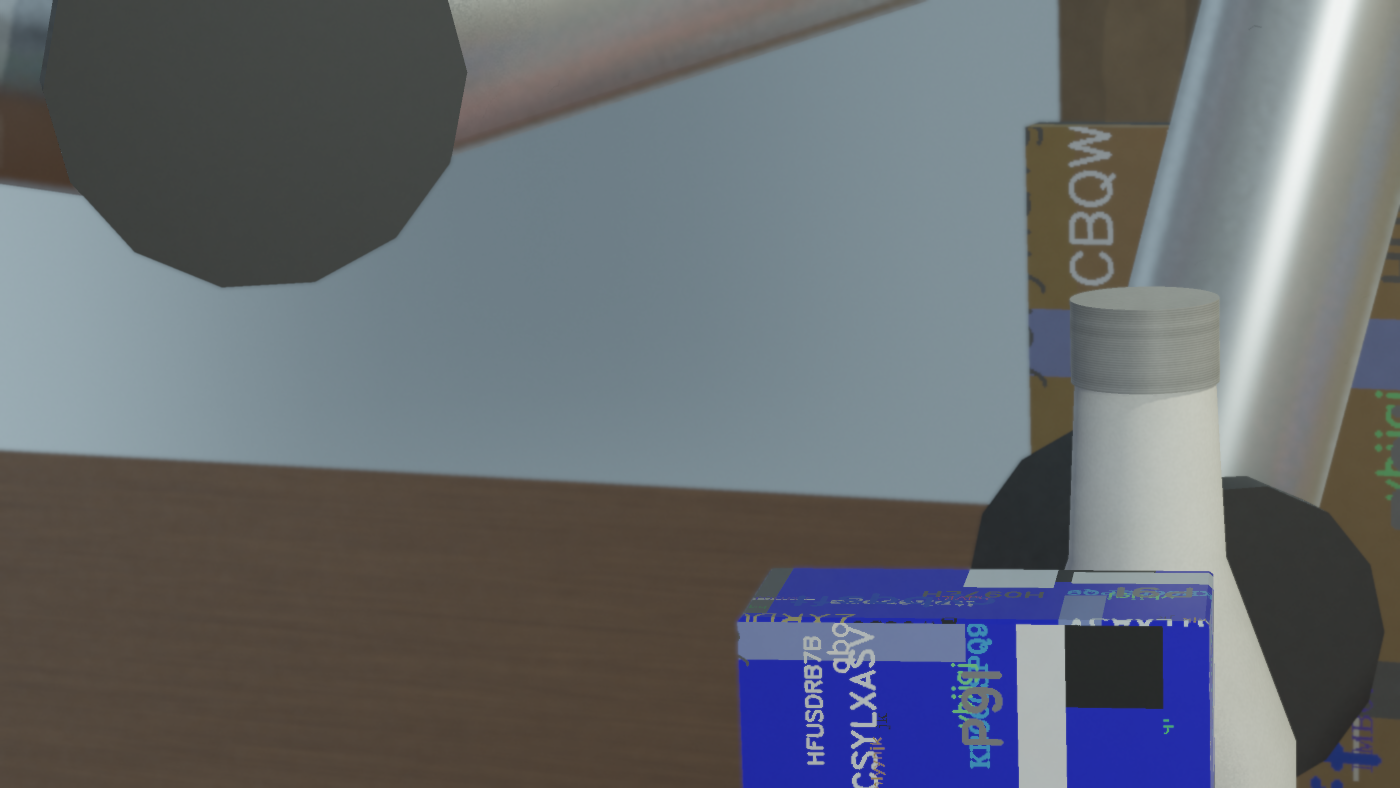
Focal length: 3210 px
**Could you estimate how far the surface at <649, 46> is from the camera?
[A] 41.1 cm
[B] 69.3 cm
[C] 14.5 cm
[D] 24.4 cm**
B

**If you measured straight from the surface at <737, 512> to the surface at <649, 46> with a ruler, what would you get?
[A] 489.3 cm
[B] 296.3 cm**
A

**Could you estimate how much farther the surface at <1087, 179> is from the camera than the surface at <859, 572>?
[A] 149.8 cm
[B] 232.6 cm
[C] 96.5 cm
[D] 62.2 cm**
D

**how about the surface at <1308, 319>, is it farther than 100 cm from the camera
[A] Yes
[B] No**
B

